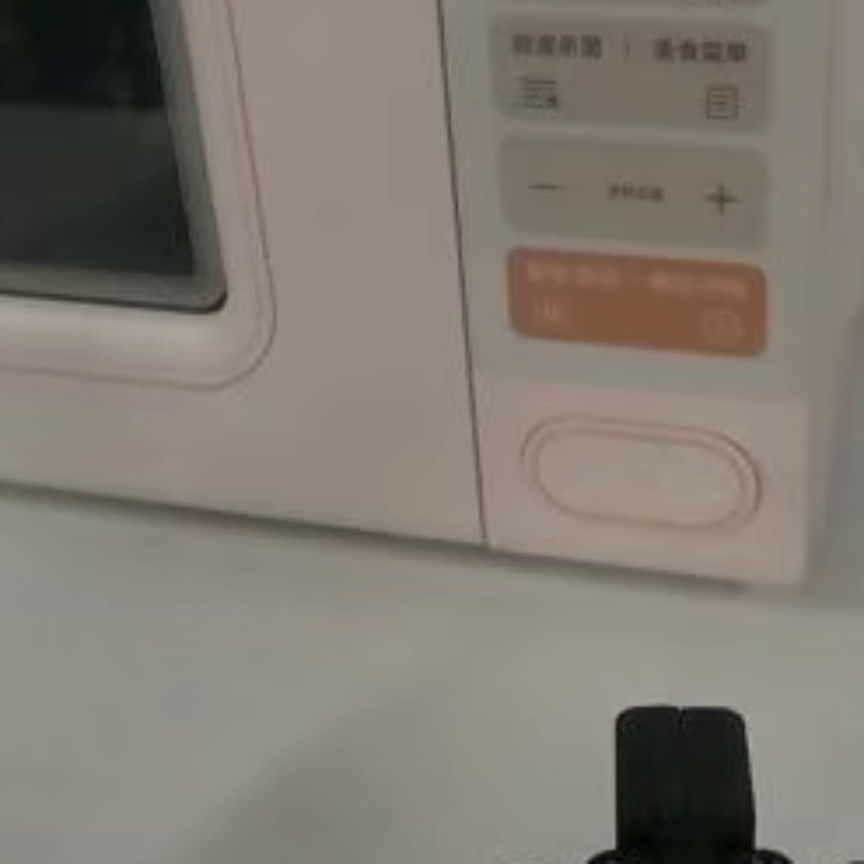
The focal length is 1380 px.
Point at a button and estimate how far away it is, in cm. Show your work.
Position in the image: (606, 470)
Edges: (528, 464), (758, 484)
Size in pixels = √((758 − 528)² + (484 − 464)²) = 231 px
True size ≈ 5.5 cm
Depth = focal length × true size ÷ size in pixels = 1380 × 5.5 ÷ 231 = 32.9 cm
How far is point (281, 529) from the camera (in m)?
0.38
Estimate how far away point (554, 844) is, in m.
0.28
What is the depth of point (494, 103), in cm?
29.3
